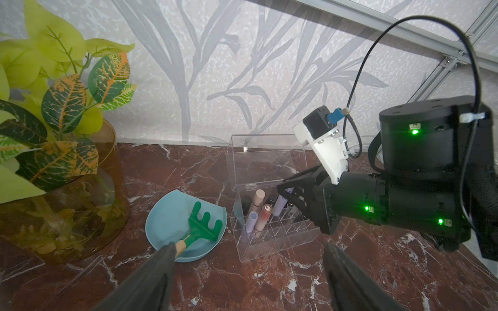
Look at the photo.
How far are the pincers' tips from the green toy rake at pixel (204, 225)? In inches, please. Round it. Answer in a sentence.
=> The green toy rake at pixel (204, 225) is located 11 in from the end effector's fingertips.
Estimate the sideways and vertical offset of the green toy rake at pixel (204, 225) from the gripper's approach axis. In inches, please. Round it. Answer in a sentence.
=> The sideways and vertical offset from the gripper's axis to the green toy rake at pixel (204, 225) is 3 in to the left and 7 in down.
